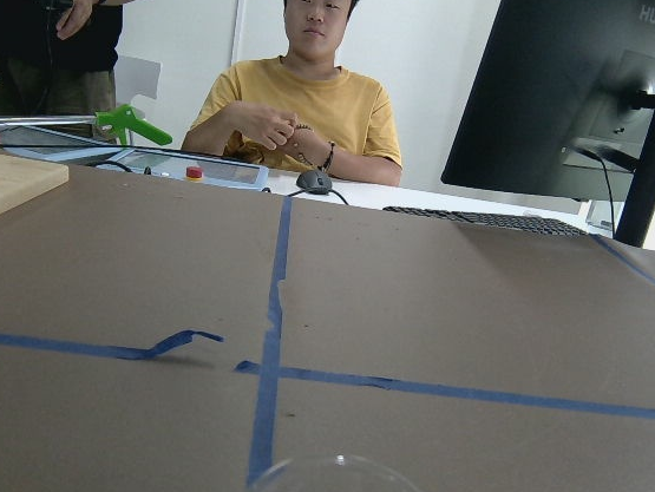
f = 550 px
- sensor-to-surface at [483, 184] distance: 0.76 metres
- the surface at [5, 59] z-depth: 1.46 metres
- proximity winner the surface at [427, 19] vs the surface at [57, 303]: the surface at [57, 303]
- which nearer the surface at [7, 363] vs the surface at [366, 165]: the surface at [7, 363]
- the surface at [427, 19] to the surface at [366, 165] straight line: 1.39 metres
